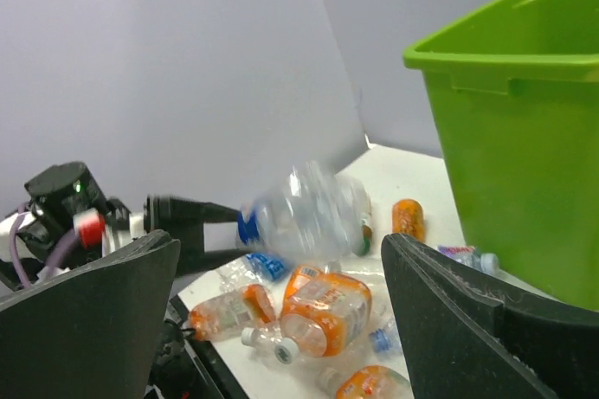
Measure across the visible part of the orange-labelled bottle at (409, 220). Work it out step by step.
Real size ≈ 6.2 cm
Edge pixels: (392, 220), (423, 220)
Apparent size = 423 − 392 = 31 px
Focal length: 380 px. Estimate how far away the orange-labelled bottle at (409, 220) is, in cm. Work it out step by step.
Distance from the camera = focal length × real size / apparent size = 380 × 6.2 / 31 = 76.0 cm
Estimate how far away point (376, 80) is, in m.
1.00
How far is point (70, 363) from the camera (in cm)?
7.6
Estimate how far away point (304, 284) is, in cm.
68.2
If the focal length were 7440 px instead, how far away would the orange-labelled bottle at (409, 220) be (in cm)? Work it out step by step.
Distance from the camera = focal length × real size / apparent size = 7440 × 6.2 / 31 = 1488.0 cm
